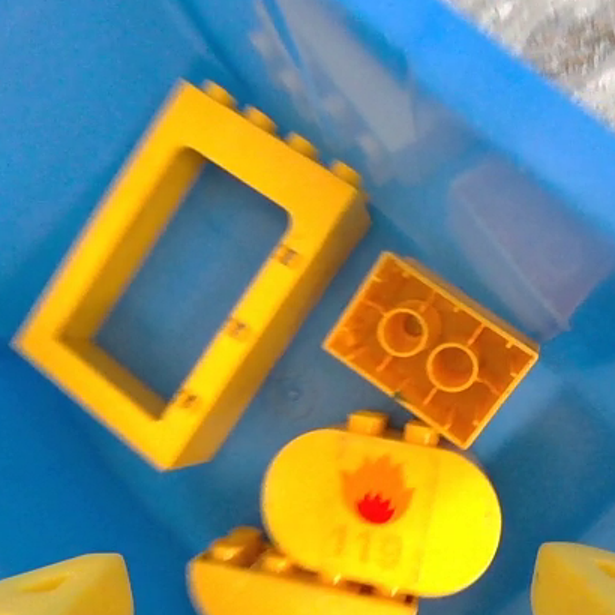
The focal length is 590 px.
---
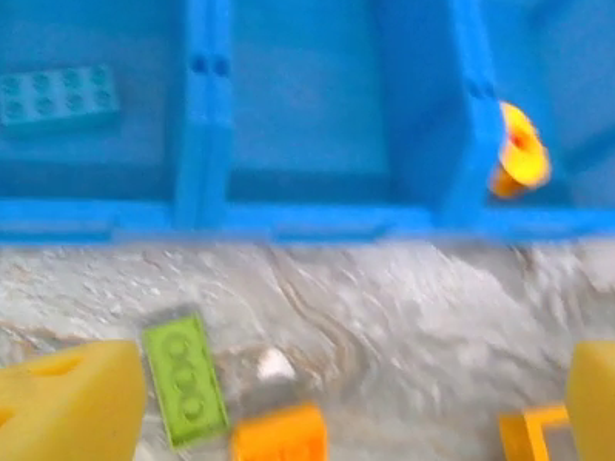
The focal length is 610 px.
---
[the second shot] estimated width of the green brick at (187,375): 33mm
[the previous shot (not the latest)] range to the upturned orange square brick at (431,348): 153mm
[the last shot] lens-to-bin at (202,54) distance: 294mm
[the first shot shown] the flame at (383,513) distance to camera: 151mm
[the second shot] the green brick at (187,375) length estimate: 65mm
